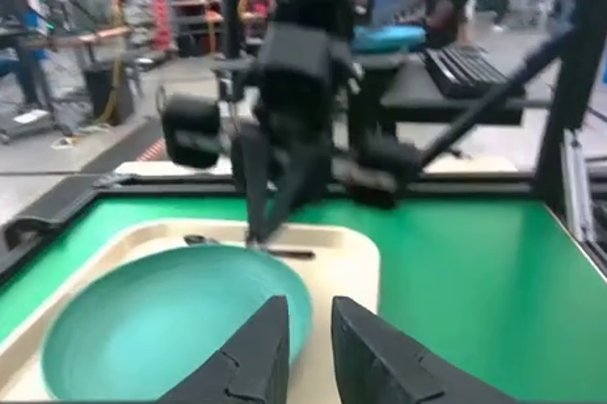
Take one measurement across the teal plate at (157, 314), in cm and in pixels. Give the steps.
Real span ≈ 25.8 cm
Opposite edges: (42, 358), (303, 285)
Span in pixels = √((303 − 42)² + (358 − 285)²) = 271 px
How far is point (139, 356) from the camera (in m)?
0.421
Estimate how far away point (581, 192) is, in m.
0.558
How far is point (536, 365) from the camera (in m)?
0.390
